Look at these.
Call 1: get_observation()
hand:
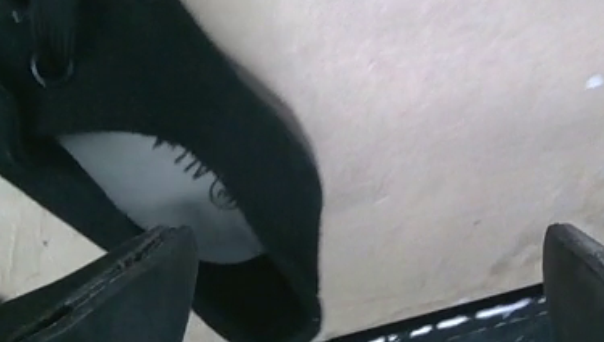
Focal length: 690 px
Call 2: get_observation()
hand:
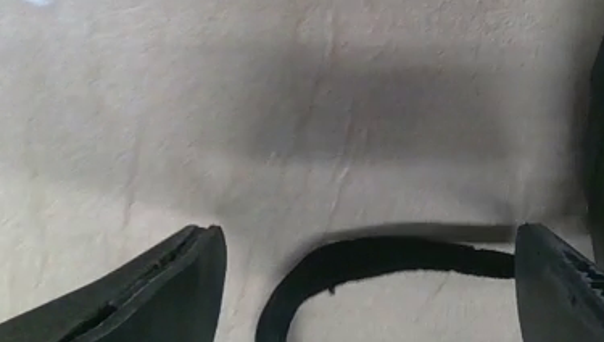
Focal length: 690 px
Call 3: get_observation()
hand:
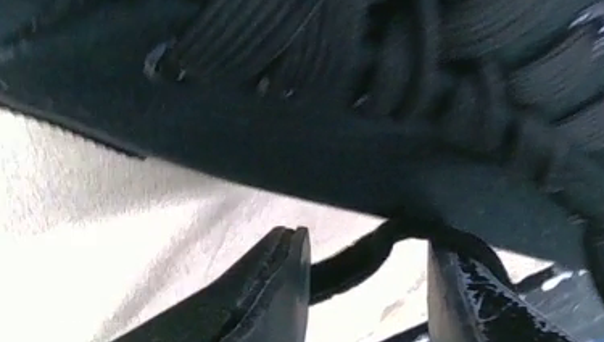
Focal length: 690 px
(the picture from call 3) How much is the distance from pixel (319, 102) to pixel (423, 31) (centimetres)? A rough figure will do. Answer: 2 cm.
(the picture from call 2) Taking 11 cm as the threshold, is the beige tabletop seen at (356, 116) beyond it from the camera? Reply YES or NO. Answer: YES.
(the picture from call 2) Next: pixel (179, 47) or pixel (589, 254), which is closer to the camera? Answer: Pixel (179, 47).
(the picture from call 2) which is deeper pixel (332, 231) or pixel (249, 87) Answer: Pixel (332, 231).
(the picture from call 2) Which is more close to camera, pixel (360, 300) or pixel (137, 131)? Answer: Pixel (137, 131).
